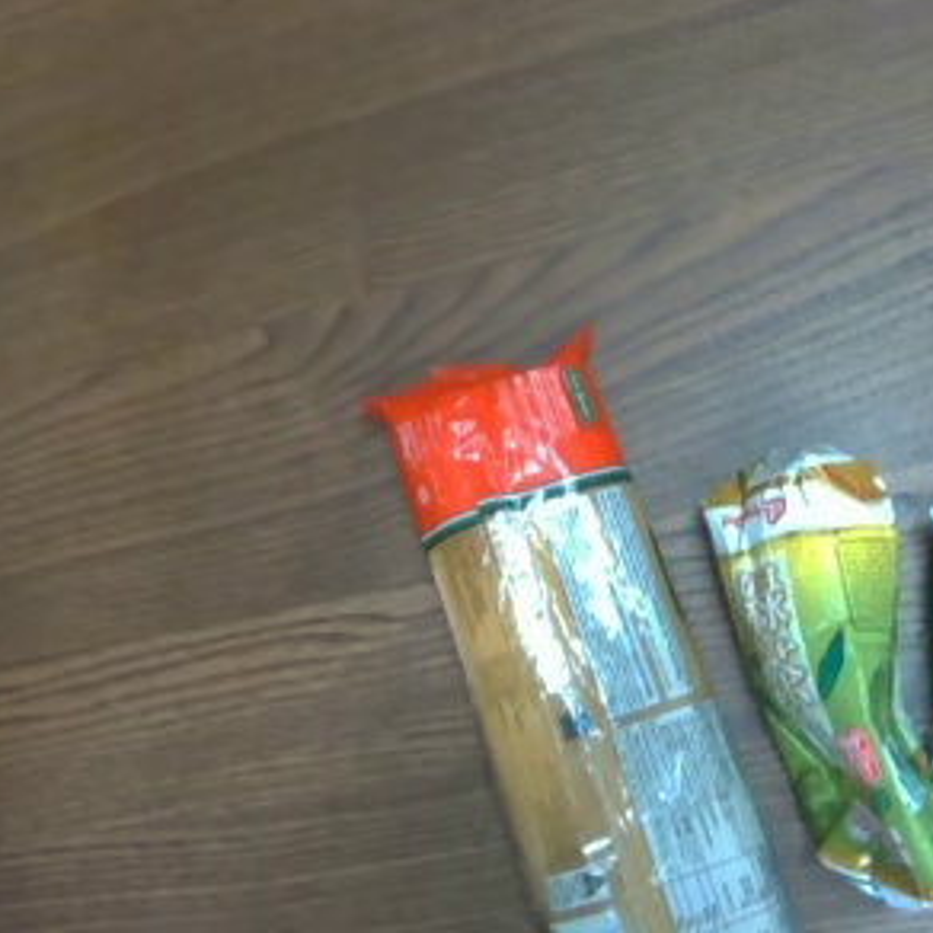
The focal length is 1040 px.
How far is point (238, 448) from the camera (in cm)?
44.4
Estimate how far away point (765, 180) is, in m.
0.425
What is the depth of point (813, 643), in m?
0.321
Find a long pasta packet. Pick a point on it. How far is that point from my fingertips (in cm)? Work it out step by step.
Where the fingertips would meet: at (467, 728), depth ≈ 9.5 cm
Long pasta packet: at (624, 800), depth ≈ 33.5 cm
Forward = object depth - fingertip depth = 33.5 - 9.5 = 24.0 cm
Right of the fingertips ≈ 4.8 cm
Down from the fingertips ≈ 10.8 cm
Straight-line distance = √(forward² + right² + down²) = √(24.0² + 4.8² + 10.8²) = 26.8 cm
